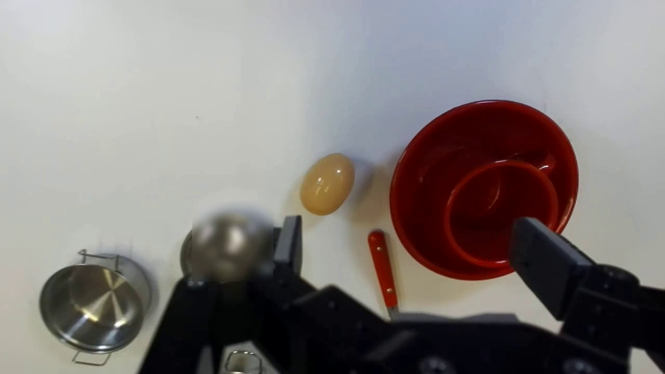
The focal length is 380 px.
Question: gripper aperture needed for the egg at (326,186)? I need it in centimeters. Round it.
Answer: 4 cm

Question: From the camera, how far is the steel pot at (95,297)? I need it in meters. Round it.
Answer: 0.41 m

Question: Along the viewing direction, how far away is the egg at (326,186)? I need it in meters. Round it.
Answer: 0.35 m

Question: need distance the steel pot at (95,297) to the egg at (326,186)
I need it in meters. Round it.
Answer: 0.28 m

